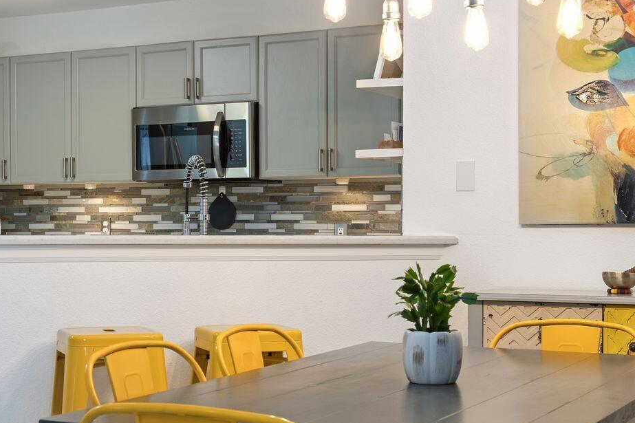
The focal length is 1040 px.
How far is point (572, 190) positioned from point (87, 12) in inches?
147

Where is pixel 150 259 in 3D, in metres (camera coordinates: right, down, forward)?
(-0.60, 0.17, 3.71)

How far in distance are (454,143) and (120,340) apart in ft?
5.38

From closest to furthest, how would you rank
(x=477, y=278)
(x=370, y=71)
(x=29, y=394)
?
(x=29, y=394), (x=477, y=278), (x=370, y=71)

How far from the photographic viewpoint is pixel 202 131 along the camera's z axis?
602 cm

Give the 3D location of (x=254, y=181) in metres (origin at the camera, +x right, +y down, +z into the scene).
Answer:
(-0.39, -0.18, 6.34)

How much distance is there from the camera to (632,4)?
12.7 ft

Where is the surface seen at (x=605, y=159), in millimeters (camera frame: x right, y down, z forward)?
(1056, -188, 3907)

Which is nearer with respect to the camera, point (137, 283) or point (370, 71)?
point (137, 283)

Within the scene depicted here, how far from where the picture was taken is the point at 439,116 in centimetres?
421

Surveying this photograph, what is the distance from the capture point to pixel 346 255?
397cm

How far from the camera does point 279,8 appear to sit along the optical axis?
614 cm

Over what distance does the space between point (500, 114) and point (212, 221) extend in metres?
2.67

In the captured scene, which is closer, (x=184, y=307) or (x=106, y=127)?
(x=184, y=307)

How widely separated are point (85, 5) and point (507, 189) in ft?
11.3

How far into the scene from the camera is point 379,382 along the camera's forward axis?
7.69 feet

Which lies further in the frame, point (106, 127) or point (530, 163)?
point (106, 127)

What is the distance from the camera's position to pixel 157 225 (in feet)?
21.5

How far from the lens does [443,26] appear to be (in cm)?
421

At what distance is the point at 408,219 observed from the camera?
13.9ft

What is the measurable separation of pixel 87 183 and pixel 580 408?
4.97 m

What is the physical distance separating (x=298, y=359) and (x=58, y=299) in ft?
3.65

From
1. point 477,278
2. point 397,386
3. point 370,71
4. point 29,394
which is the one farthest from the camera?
point 370,71
